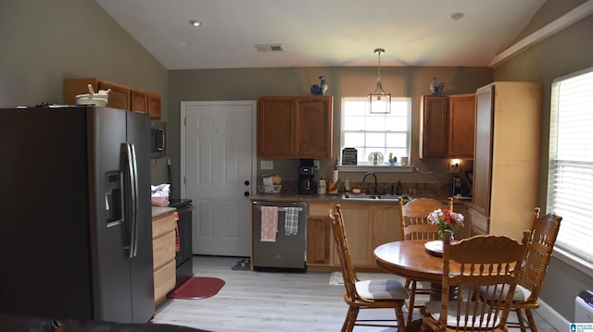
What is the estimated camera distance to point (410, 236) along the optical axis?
3.78 metres

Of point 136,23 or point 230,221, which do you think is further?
point 230,221

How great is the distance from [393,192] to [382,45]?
183 centimetres

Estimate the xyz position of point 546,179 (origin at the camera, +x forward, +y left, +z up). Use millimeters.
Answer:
(3402, -2259, -126)

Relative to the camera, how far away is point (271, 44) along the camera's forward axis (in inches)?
174

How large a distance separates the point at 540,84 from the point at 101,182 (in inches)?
148

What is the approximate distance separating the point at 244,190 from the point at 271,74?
5.26 ft

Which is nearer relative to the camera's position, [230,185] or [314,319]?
[314,319]

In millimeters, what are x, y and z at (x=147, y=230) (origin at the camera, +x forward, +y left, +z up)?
(3006, 1188, -518)

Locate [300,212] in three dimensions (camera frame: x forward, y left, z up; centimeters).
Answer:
(436, -5, -54)

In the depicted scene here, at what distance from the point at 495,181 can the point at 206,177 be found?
3.49m

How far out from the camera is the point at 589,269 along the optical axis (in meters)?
2.68

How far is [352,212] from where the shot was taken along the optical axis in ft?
14.4

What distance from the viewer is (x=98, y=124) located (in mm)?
2410

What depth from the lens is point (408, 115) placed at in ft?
16.0

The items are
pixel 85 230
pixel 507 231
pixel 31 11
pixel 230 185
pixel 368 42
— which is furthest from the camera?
pixel 230 185

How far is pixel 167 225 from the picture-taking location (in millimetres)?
3510

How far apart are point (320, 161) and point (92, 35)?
2916 mm

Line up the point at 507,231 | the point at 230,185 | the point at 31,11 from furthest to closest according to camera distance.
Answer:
the point at 230,185 → the point at 507,231 → the point at 31,11

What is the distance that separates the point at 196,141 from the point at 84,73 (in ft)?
5.72

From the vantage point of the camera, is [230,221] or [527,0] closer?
[527,0]

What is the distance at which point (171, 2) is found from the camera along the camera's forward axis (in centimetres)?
367

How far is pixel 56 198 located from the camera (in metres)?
2.44
